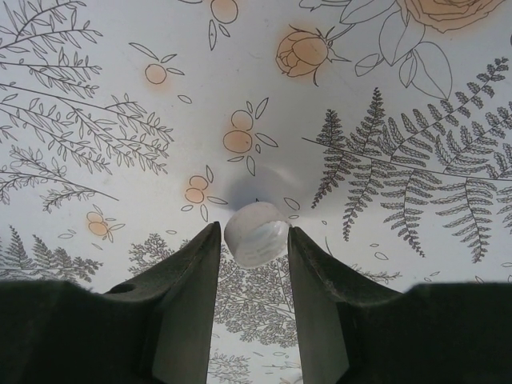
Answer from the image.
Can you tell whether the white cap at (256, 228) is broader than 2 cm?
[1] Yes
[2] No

[1] Yes

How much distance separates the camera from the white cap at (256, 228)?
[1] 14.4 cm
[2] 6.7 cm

[1] 14.4 cm

